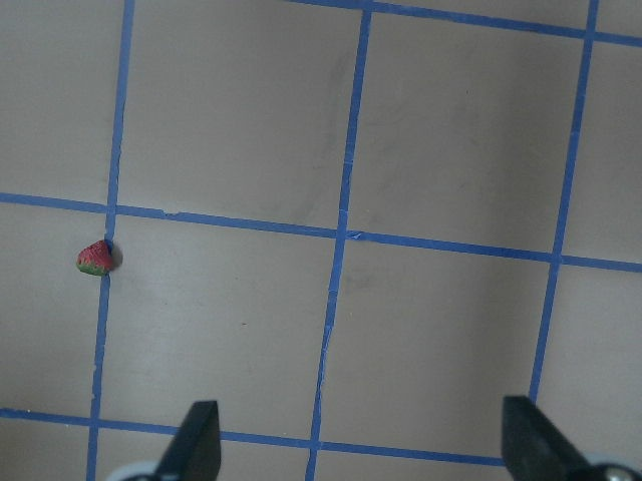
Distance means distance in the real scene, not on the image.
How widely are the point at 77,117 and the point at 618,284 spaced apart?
603 millimetres

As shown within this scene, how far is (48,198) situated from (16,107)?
0.322 feet

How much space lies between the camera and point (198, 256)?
0.495m

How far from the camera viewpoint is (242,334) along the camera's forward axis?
1.652ft

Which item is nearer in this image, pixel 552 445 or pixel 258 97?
pixel 552 445

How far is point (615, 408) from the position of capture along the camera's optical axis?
0.522 metres

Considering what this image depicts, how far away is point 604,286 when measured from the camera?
0.509 m

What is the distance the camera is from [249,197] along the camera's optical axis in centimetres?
49.1

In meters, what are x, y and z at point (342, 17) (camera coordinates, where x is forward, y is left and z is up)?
(0.477, -0.021, 0.231)

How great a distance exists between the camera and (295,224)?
49.5 centimetres

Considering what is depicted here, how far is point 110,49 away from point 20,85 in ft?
0.328

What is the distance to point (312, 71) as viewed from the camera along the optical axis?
1.579 ft

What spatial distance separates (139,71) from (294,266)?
25.6 centimetres

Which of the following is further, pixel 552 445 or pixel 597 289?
pixel 597 289

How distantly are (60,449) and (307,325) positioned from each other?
304 millimetres

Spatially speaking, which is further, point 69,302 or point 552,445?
point 69,302

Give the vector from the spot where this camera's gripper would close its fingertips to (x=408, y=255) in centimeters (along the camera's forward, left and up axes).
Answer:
(34.0, -8.1, 4.4)

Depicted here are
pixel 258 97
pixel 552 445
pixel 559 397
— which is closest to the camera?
pixel 552 445

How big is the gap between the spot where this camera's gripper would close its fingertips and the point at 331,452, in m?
0.399

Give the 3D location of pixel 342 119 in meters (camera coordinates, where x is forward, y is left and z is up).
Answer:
(0.486, -0.021, 0.128)

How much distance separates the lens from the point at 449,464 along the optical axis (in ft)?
1.716

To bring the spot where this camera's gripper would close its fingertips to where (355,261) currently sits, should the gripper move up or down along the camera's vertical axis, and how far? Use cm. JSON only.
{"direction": "up", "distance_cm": 3.7}

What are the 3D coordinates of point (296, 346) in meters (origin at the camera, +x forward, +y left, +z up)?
(0.506, 0.028, -0.113)

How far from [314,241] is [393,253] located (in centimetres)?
8.6

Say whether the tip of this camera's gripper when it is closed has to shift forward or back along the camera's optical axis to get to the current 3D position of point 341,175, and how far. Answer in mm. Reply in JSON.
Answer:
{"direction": "forward", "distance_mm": 331}

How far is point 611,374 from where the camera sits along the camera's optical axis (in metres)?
0.518

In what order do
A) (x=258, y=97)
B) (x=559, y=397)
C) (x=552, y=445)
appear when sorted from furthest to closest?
(x=559, y=397), (x=258, y=97), (x=552, y=445)
